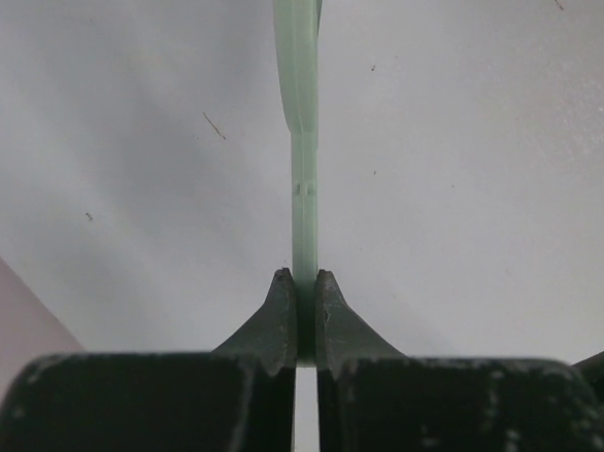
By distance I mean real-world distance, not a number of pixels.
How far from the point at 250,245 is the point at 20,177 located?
0.205m

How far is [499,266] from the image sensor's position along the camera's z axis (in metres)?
0.296

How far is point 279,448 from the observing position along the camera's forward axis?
0.063m

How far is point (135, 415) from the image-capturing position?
3.2 cm

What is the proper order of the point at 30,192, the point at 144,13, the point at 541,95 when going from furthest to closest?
the point at 30,192 > the point at 144,13 > the point at 541,95

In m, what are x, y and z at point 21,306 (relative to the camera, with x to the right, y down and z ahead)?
(-0.265, 0.076, 0.385)

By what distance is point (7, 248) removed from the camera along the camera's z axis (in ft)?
1.204

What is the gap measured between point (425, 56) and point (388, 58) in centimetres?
2.4

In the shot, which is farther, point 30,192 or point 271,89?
point 30,192

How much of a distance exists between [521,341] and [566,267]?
0.069 meters

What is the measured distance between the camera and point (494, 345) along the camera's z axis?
12.47 inches

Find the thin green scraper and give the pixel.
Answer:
[305, 169]

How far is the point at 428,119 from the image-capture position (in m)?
0.273

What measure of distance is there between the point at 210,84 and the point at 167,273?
160 millimetres

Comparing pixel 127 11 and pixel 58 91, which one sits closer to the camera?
pixel 127 11

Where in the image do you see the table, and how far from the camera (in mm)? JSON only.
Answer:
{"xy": [475, 179], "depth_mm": 279}

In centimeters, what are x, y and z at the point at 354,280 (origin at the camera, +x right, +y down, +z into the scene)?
(4.1, 4.3, 31.9)

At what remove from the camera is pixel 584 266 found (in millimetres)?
285

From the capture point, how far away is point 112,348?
15.00 inches
